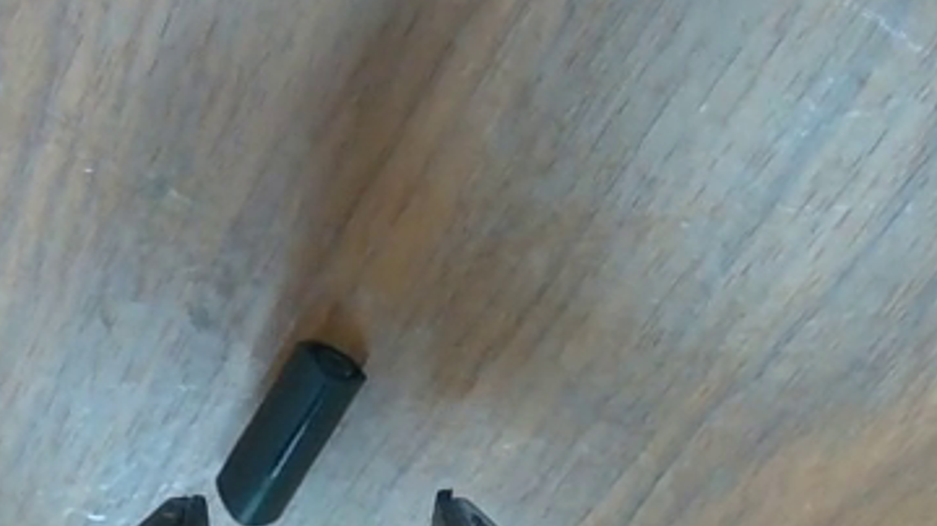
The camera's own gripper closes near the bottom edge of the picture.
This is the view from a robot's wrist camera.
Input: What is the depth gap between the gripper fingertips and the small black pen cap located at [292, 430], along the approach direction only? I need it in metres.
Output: 0.02
